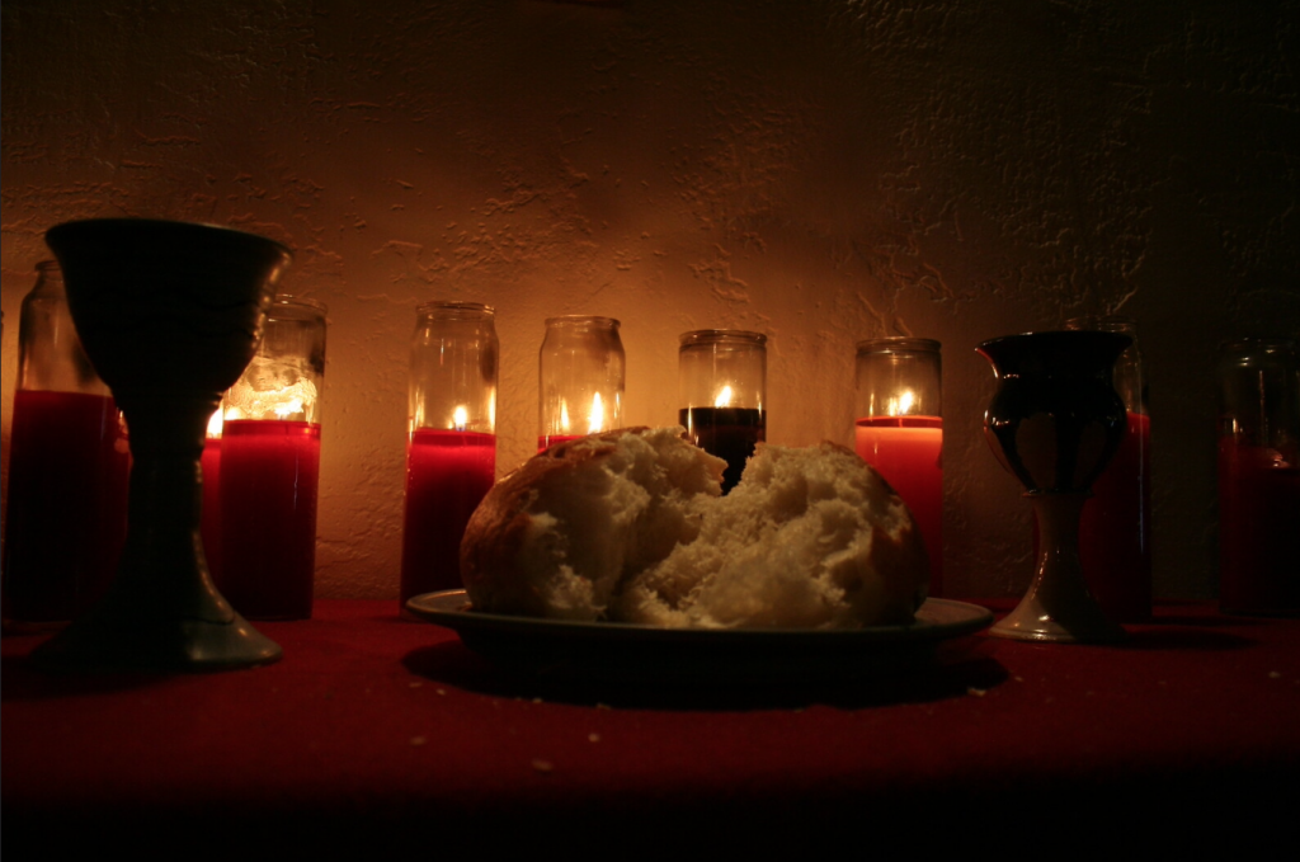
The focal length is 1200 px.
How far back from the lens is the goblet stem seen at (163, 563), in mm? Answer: Depth: 509 mm.
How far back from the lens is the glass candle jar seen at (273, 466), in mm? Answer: Depth: 679 mm.
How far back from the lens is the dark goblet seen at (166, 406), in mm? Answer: Depth: 509 mm.
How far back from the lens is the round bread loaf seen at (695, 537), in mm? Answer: Depth: 582 mm.
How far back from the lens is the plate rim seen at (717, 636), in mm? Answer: Depth: 453 mm.
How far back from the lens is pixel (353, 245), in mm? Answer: Depth: 816 mm.
